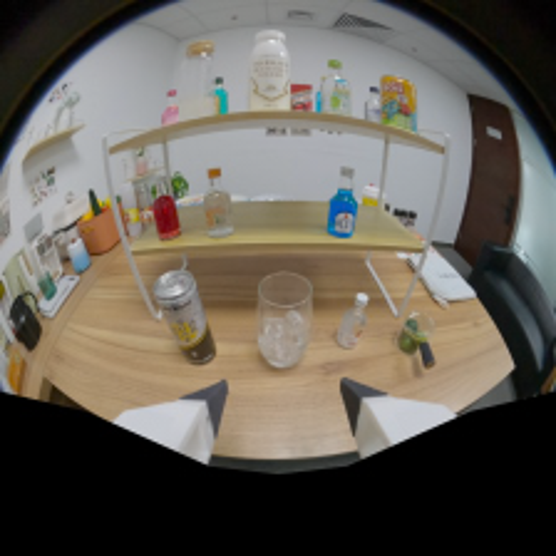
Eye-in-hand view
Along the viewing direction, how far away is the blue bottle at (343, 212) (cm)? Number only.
27.2
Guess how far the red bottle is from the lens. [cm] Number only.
27.3
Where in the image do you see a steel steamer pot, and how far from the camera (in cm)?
not in this picture
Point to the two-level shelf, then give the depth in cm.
(279, 229), 31.8 cm
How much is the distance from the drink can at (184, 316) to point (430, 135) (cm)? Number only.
268.6
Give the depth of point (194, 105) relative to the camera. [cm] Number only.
18.2
